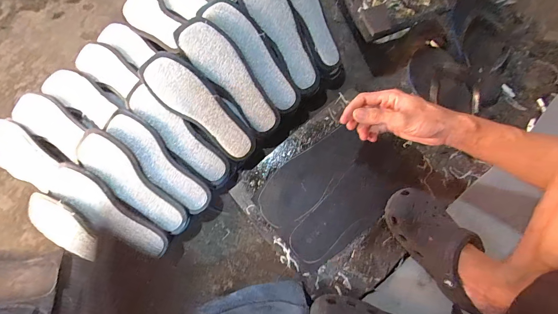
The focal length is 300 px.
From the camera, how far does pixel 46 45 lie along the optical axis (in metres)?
0.723

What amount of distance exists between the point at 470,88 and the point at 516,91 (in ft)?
0.367

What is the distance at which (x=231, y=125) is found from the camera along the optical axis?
1.884 feet

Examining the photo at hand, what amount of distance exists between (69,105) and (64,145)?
88mm

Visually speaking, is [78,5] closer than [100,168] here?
No

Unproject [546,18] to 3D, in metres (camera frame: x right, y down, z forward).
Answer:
(0.646, -0.335, 0.723)

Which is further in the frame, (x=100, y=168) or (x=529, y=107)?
(x=529, y=107)

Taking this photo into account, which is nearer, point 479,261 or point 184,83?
point 479,261

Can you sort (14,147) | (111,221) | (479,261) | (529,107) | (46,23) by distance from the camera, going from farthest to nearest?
(46,23) → (529,107) → (14,147) → (111,221) → (479,261)

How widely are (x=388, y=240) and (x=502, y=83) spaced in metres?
0.451

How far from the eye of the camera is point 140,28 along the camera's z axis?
24.24 inches

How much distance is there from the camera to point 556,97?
25.85 inches

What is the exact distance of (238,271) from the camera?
23.37 inches

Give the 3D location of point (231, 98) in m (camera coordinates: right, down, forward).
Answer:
(-0.090, -0.113, 0.574)

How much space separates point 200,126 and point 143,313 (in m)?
0.374

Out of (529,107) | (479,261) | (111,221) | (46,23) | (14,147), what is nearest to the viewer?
(479,261)

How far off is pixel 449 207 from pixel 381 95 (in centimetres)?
28.8

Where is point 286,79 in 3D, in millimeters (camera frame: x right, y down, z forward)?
(14, -153, 593)

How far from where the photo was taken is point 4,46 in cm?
72.2

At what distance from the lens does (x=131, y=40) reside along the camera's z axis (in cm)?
63.0

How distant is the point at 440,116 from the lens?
416 mm

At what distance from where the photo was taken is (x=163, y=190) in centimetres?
56.4

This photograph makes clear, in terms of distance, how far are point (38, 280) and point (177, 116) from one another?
40.3 cm
